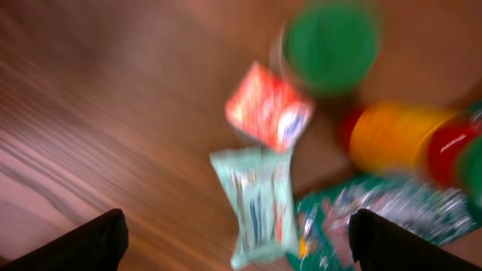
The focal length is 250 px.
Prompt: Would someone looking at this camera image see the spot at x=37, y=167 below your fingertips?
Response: No.

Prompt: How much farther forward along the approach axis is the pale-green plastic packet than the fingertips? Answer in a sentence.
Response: I'd say 13 centimetres.

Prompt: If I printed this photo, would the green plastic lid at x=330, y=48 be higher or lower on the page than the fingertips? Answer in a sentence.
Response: In the photo, the green plastic lid at x=330, y=48 appears higher than the fingertips.

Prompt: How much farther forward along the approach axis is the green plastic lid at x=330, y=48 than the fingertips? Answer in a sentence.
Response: I'd say 11 centimetres.

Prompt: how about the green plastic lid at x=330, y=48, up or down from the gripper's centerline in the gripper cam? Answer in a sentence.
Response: The gripper should go up.

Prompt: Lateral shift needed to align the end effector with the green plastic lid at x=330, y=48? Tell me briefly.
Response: 6 centimetres to the right, approximately.

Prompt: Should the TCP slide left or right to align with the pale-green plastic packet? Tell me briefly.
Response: Right, no doubt.

